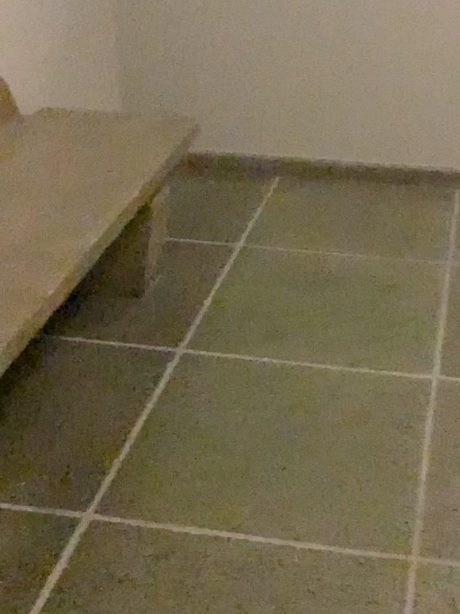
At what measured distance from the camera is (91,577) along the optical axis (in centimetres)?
199

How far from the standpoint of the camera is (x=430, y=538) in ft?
6.75

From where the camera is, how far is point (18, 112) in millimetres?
3043

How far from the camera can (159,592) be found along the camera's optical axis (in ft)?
6.40

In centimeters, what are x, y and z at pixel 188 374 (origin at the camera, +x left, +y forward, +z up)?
(11, 263, -17)

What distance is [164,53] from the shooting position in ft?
12.6

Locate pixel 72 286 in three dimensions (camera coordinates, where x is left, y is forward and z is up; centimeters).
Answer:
(36, 236, 5)

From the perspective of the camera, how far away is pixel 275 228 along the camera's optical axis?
3447 millimetres

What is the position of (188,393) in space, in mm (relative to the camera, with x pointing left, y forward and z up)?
(102, 2554, -214)

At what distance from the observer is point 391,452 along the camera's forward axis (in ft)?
7.62

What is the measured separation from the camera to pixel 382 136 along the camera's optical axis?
12.4 feet

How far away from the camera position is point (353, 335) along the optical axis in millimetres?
2795
